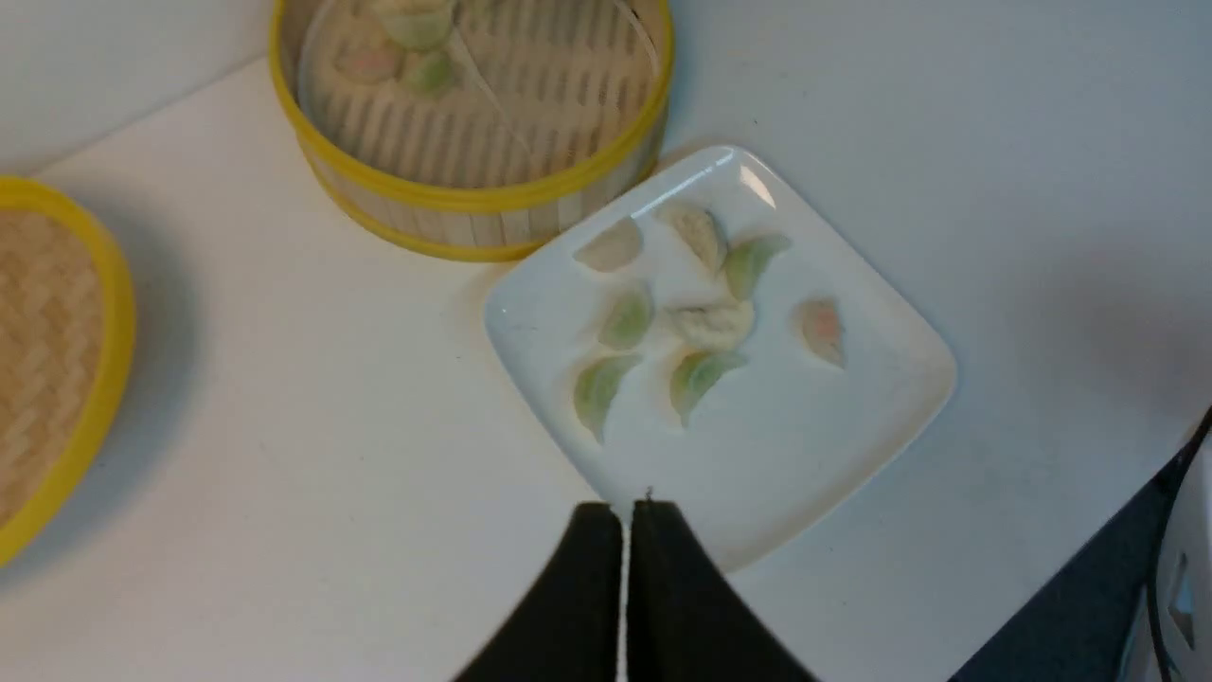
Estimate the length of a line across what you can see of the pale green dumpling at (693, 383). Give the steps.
Physical size ≈ 4.4 cm
Opposite edges: (673, 406), (722, 352)
Size in the image = √((722 − 673)² + (406 − 352)²) = 73 px
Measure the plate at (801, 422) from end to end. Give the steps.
Physical size ≈ 23.1 cm
Opposite edges: (600, 211), (840, 501)
Size in the image = √((840 − 600)² + (501 − 211)²) = 376 px
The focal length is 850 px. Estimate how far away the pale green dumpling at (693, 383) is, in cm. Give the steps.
Depth = focal length × physical size / size in the image = 850 × 4.4 / 73 = 51.2 cm
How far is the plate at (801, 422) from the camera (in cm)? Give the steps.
Depth = focal length × physical size / size in the image = 850 × 23.1 / 376 = 52.2 cm
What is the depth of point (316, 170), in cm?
55.2
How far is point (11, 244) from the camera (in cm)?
49.8
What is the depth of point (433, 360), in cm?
52.6
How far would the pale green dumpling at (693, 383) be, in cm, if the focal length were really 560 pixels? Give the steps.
Depth = focal length × physical size / size in the image = 560 × 4.4 / 73 = 33.8 cm
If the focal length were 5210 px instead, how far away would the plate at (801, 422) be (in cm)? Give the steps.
Depth = focal length × physical size / size in the image = 5210 × 23.1 / 376 = 320.1 cm
